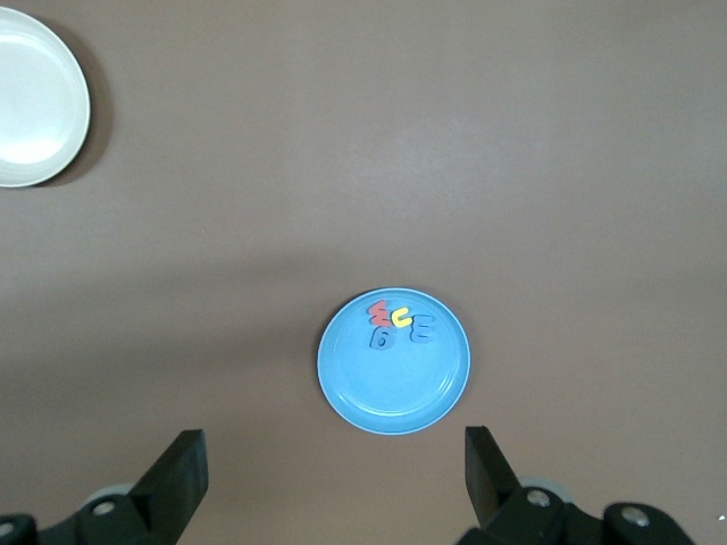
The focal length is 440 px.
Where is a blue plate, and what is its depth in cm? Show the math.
Location: (394, 346)
Opposite edges: (318, 361), (469, 361)
Size in pixels = 469 - 318 = 151 px
Real size ≈ 19.6 cm
Depth = focal length × real size / size in pixels = 440 × 19.6 / 151 = 57.1 cm
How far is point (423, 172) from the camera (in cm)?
55.6
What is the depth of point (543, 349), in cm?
59.6
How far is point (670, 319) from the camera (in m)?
0.597
